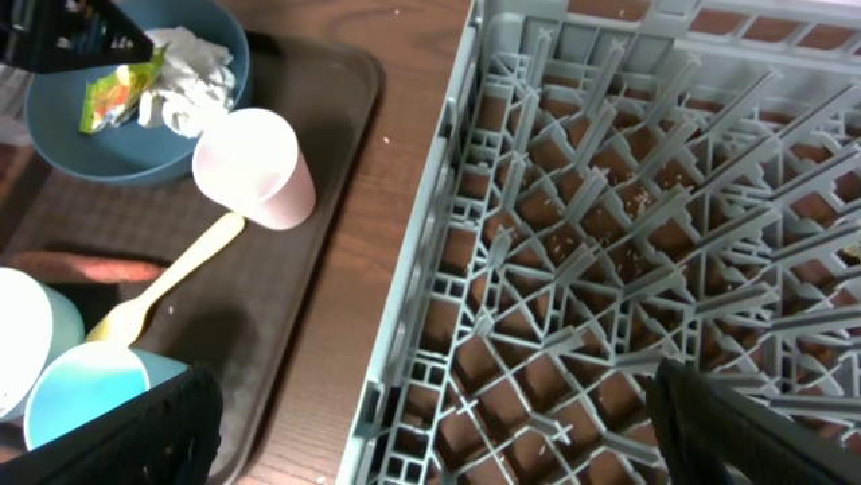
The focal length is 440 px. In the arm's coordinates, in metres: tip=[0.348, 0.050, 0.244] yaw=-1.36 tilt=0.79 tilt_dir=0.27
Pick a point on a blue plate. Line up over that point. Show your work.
Blue plate: pixel (129, 155)
Where the gripper would land: (448, 403)
Offset right in the image ≈ -0.301 m
Offset up in the image ≈ 0.219 m
Image right, in the arm's axes = (cos(yaw), sin(yaw)) = (cos(-1.36), sin(-1.36)) = (0.209, -0.978)
Image up, in the arm's axes = (-sin(yaw), cos(yaw)) = (0.978, 0.209)
Move = offset right × image right + offset up × image up = -0.301 × (0.209, -0.978) + 0.219 × (0.978, 0.209) = (0.151, 0.340) m
New position = tip + move = (0.348, 0.050) + (0.151, 0.340) = (0.499, 0.390) m
Distance to move = √(0.151² + 0.340²) = 0.372 m
Lined up to begin with (within 0.02 m)? 0.372 ≥ 0.02, so no
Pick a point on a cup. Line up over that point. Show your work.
Cup: pixel (249, 167)
Where the gripper would land: (448, 403)
Offset right in the image ≈ -0.153 m
Offset up in the image ≈ 0.173 m
Image right, in the arm's axes = (cos(yaw), sin(yaw)) = (cos(-1.36), sin(-1.36)) = (0.209, -0.978)
Image up, in the arm's axes = (-sin(yaw), cos(yaw)) = (0.978, 0.209)
Move = offset right × image right + offset up × image up = -0.153 × (0.209, -0.978) + 0.173 × (0.978, 0.209) = (0.137, 0.186) m
New position = tip + move = (0.348, 0.050) + (0.137, 0.186) = (0.485, 0.236) m
Distance to move = √(0.137² + 0.186²) = 0.231 m
Lined up to begin with (within 0.02 m)? 0.231 ≥ 0.02, so no
